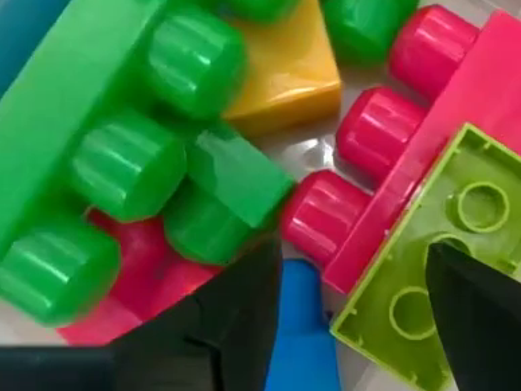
Prompt: To help someone find the yellow brick @ (289, 97), should I tell them to look right of the long green brick @ (70, 151) in the image?
Response: yes

Prompt: Which half of the photo should I crop off to remove the long green brick @ (70, 151), left or right?
Response: left

